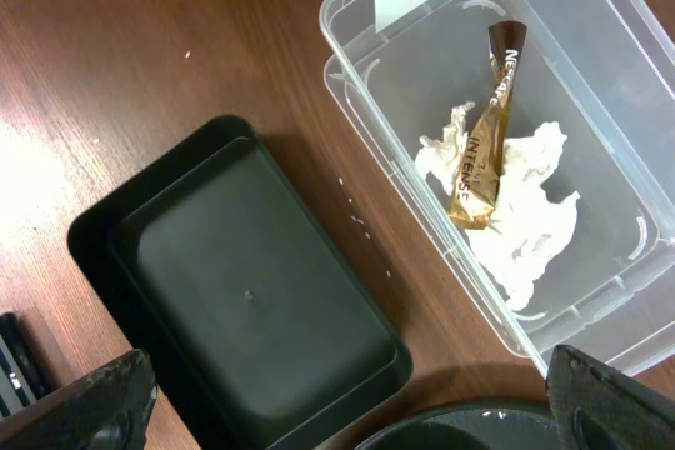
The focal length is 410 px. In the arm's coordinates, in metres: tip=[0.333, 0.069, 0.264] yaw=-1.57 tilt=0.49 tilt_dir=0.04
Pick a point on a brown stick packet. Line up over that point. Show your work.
Brown stick packet: pixel (471, 206)
Going straight down, the gripper lands at: (359, 274)
Gap right in the image: about 0.092 m
Gap up in the image: about 0.059 m
Image right, in the arm's axes = (cos(yaw), sin(yaw)) = (cos(-1.57), sin(-1.57)) = (0.001, -1.000)
Image up, in the arm's axes = (-sin(yaw), cos(yaw)) = (1.000, 0.001)
Move = gap right * image right + gap up * image up = 0.092 * (0.001, -1.000) + 0.059 * (1.000, 0.001) = (0.059, -0.092) m
Goal = tip + move = (0.333, 0.069) + (0.059, -0.092) = (0.392, -0.023) m
Distance to move = sqrt(0.059^2 + (-0.092)^2) = 0.109 m
Lined up before moving (within 0.02 m)? 0.109 >= 0.02, so no
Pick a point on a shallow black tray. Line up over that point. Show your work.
Shallow black tray: pixel (226, 286)
Going straight down, the gripper lands at: (359, 274)
Gap right in the image: about -0.120 m
Gap up in the image: about -0.014 m
Image right, in the arm's axes = (cos(yaw), sin(yaw)) = (cos(-1.57), sin(-1.57)) = (0.001, -1.000)
Image up, in the arm's axes = (-sin(yaw), cos(yaw)) = (1.000, 0.001)
Move = gap right * image right + gap up * image up = -0.120 * (0.001, -1.000) + (-0.014) * (1.000, 0.001) = (-0.014, 0.120) m
Goal = tip + move = (0.333, 0.069) + (-0.014, 0.120) = (0.319, 0.189) m
Distance to move = sqrt((-0.014)^2 + 0.120^2) = 0.121 m
Lined up before moving (within 0.02 m)? 0.121 >= 0.02, so no
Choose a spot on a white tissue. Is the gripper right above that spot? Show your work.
White tissue: pixel (526, 235)
Going straight down, the gripper lands at: (359, 274)
Gap right in the image: about 0.141 m
Gap up in the image: about 0.037 m
Image right, in the arm's axes = (cos(yaw), sin(yaw)) = (cos(-1.57), sin(-1.57)) = (0.001, -1.000)
Image up, in the arm's axes = (-sin(yaw), cos(yaw)) = (1.000, 0.001)
Move = gap right * image right + gap up * image up = 0.141 * (0.001, -1.000) + 0.037 * (1.000, 0.001) = (0.037, -0.141) m
Goal = tip + move = (0.333, 0.069) + (0.037, -0.141) = (0.370, -0.072) m
Distance to move = sqrt(0.037^2 + (-0.141)^2) = 0.146 m
Lined up (within 0.02 m)? 0.146 >= 0.02, so no
